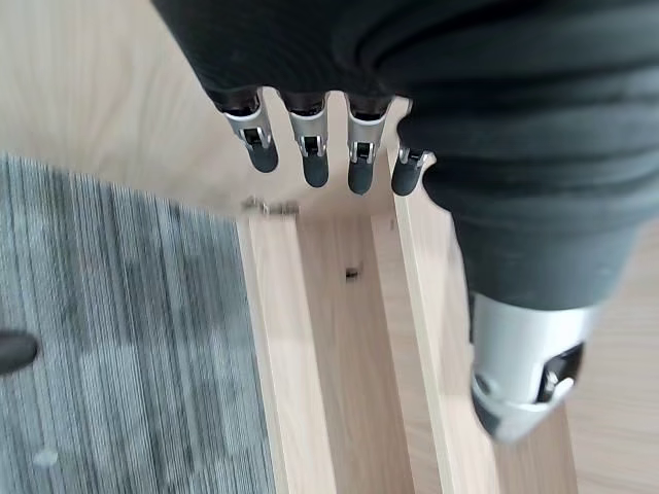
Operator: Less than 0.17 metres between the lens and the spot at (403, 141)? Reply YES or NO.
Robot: YES
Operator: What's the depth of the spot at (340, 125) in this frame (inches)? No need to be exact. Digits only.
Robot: 12
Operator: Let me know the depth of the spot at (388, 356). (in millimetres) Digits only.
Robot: 798
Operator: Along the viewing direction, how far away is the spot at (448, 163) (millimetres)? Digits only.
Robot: 61
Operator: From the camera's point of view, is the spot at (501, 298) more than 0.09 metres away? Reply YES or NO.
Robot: NO
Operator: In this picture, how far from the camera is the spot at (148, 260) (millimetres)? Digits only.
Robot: 559
